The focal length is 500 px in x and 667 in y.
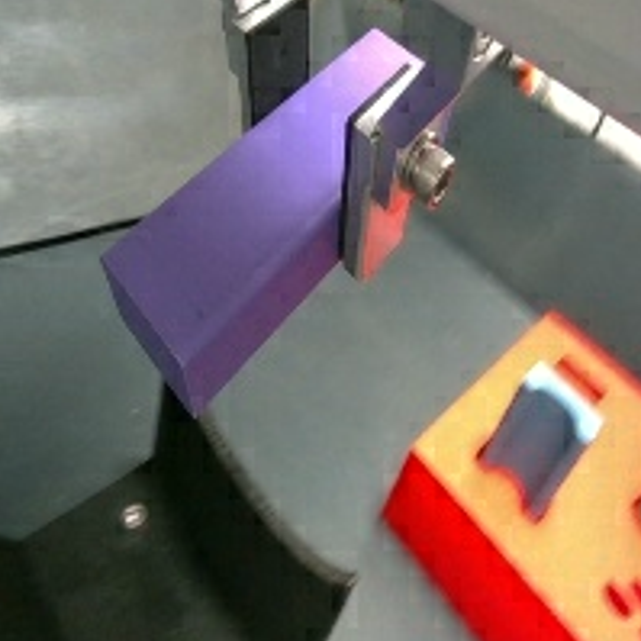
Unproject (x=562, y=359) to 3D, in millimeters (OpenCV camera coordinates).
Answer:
(194, 23, 414)

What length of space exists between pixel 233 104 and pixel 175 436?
12.56 inches

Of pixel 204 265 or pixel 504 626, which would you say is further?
pixel 504 626

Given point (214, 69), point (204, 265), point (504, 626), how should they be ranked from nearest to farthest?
point (204, 265) < point (504, 626) < point (214, 69)

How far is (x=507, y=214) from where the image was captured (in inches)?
22.09

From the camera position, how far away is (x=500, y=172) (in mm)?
561

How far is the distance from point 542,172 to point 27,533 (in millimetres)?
519

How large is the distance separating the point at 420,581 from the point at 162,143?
332mm

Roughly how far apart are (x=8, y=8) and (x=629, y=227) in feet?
1.84

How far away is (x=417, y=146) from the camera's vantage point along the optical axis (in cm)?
10.7

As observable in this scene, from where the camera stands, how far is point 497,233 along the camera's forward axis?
1.864 feet

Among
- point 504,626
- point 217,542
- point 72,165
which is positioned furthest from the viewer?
point 72,165

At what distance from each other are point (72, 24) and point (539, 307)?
494mm

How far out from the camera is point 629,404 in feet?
1.32

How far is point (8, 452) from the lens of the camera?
0.26 m

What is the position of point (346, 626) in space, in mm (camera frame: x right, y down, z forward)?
(13, 119, 266)

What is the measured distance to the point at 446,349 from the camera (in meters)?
0.46

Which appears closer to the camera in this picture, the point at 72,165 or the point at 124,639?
the point at 124,639

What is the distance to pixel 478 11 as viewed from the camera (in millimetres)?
64

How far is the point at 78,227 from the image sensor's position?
0.37 meters

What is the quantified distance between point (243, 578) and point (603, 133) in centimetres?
49.3

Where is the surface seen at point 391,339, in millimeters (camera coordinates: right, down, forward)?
(60, 12, 438)

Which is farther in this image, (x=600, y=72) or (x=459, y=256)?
(x=459, y=256)
